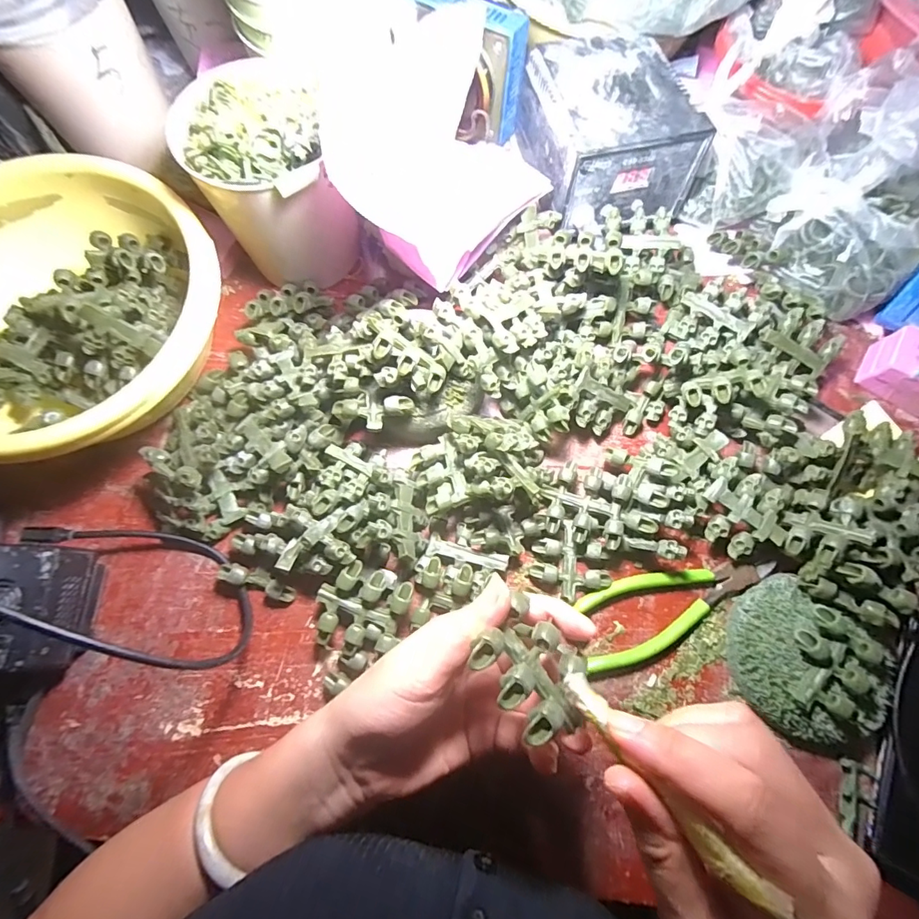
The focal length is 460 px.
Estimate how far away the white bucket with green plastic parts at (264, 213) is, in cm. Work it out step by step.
Opposite edges: (206, 71), (331, 286)
Real span ≈ 19.4 cm
Apparent span = √((331 - 206)² + (286 - 71)²) = 249 px
Depth = focal length · real span / apparent span = 460 · 19.4 / 249 = 35.8 cm
